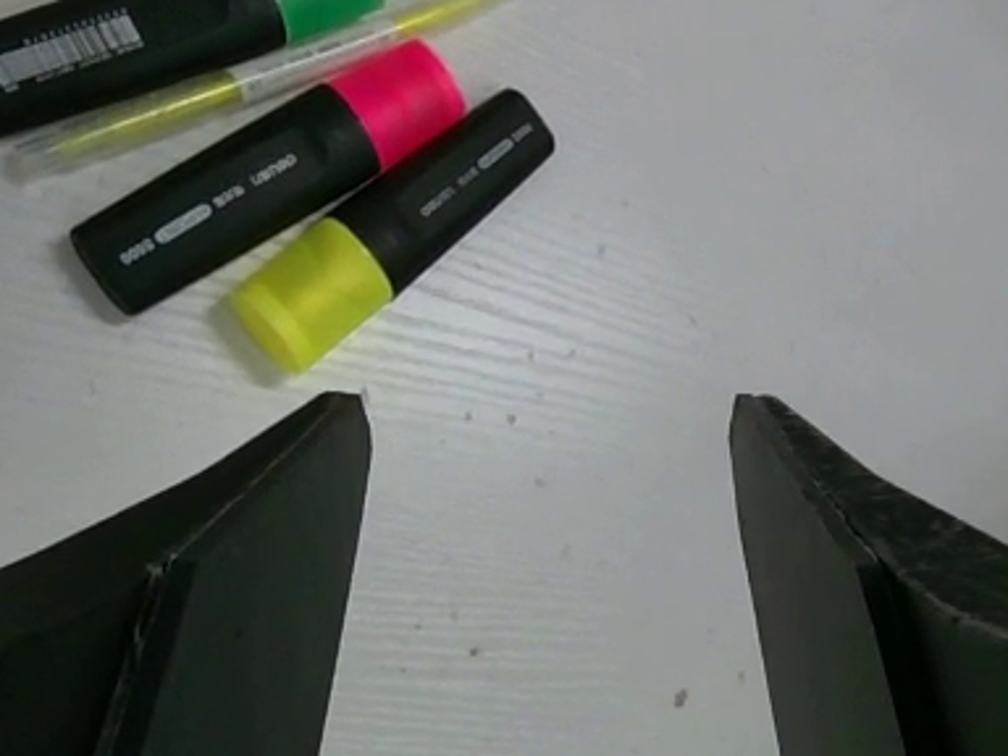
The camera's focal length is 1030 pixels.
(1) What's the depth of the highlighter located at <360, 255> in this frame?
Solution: I'd estimate 255mm.
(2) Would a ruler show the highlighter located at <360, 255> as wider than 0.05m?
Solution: no
